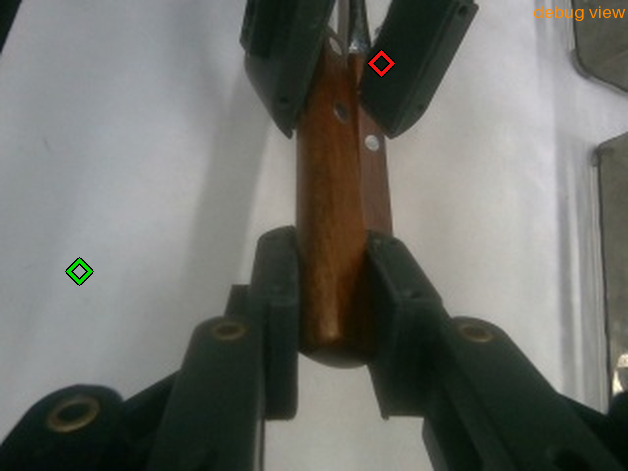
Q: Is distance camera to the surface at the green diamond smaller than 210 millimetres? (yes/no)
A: yes
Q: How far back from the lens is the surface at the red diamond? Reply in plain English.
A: The surface at the red diamond sits about 129 millimetres away.
